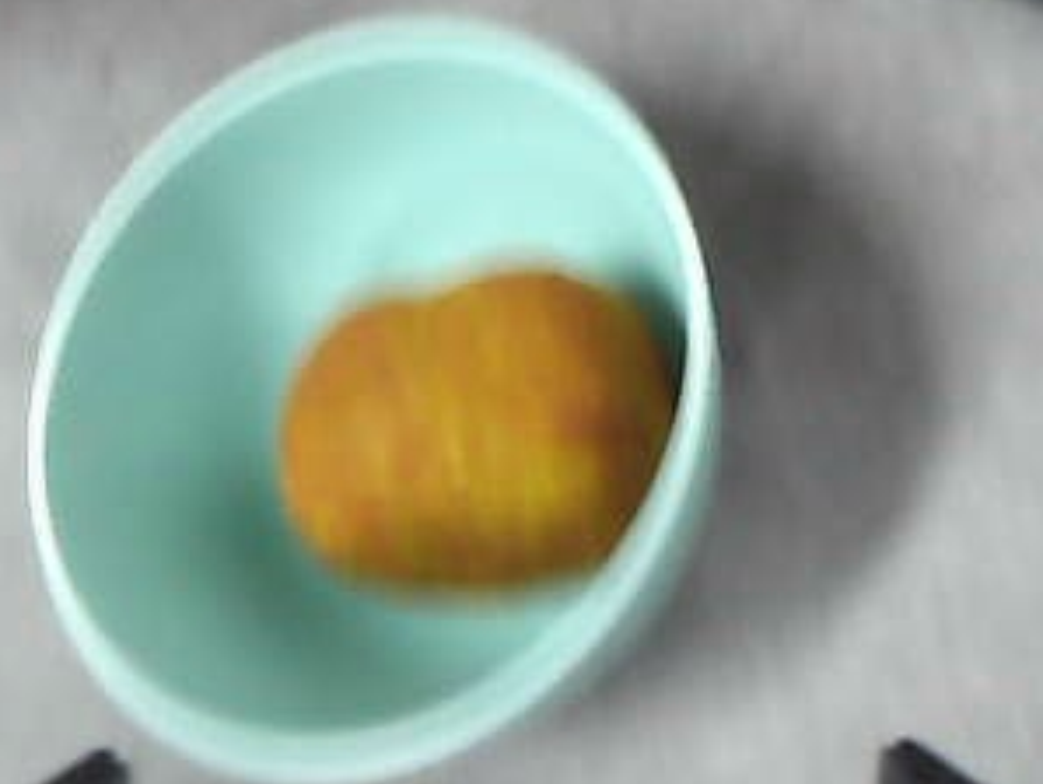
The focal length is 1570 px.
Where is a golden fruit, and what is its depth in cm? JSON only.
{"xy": [477, 428], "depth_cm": 24.4}
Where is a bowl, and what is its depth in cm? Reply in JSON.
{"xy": [138, 495], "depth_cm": 28.1}
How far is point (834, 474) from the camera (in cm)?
27.1
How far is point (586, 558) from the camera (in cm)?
25.0
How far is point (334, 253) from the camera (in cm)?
30.0
